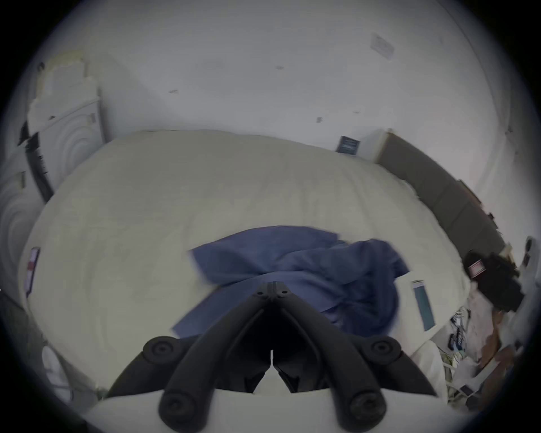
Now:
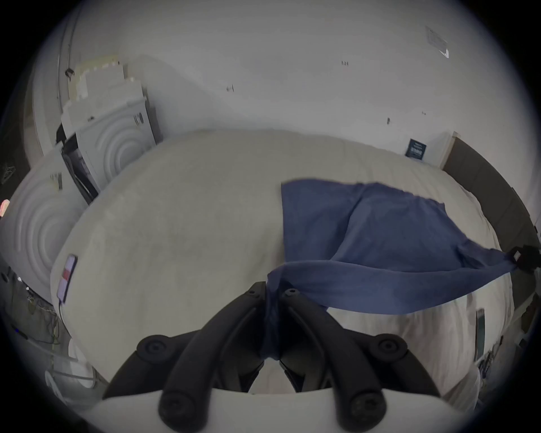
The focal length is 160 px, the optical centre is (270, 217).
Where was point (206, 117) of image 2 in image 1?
[150, 118]
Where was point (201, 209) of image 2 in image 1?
[135, 197]
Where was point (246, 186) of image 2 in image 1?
[172, 178]
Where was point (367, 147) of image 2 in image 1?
[294, 144]
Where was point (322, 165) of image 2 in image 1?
[241, 159]
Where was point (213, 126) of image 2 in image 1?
[156, 126]
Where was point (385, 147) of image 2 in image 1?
[315, 143]
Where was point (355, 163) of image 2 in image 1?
[275, 156]
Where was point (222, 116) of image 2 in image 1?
[165, 117]
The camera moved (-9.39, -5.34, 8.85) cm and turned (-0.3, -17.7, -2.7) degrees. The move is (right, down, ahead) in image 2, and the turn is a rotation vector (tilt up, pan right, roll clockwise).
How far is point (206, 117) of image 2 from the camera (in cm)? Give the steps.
Match in image 1: (150, 118)
Lens distortion: too large to triangulate
Depth ≈ 87.0 cm
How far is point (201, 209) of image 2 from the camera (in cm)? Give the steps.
Match in image 1: (135, 197)
Lens distortion: too large to triangulate
Depth ≈ 36.3 cm
